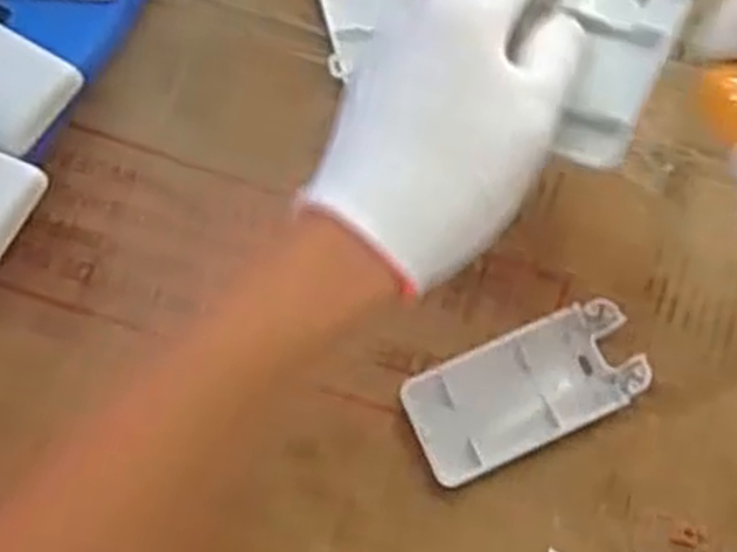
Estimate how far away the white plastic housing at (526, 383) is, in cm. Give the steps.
Opposite edges: (425, 463), (646, 357)
Physical size ≈ 10.0 cm
Size in the image = sqrt((646 - 425)^2 + (463 - 357)^2) = 245 px
Focal length ≈ 1060 px
Distance = focal length * physical size / size in the image = 1060 * 10.0 / 245 = 43.3 cm
